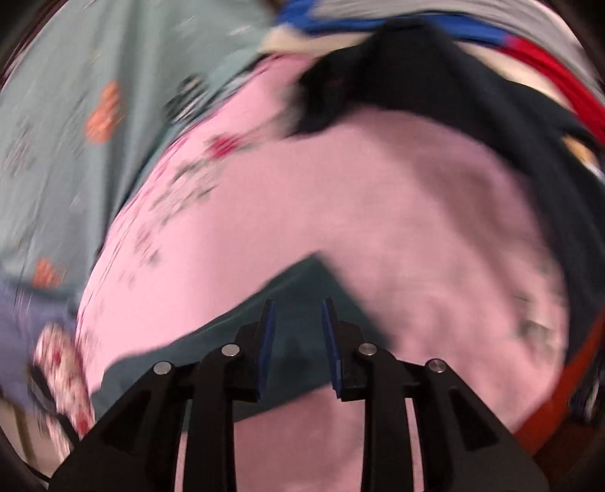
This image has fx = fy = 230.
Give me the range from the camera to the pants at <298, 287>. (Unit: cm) 18.2 cm
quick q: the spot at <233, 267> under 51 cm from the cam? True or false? true
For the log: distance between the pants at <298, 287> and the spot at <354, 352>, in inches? 4.2 in
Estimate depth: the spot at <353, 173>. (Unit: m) 0.212 m
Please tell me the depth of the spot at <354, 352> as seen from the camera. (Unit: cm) 7.8 cm
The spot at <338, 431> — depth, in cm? 11.7 cm
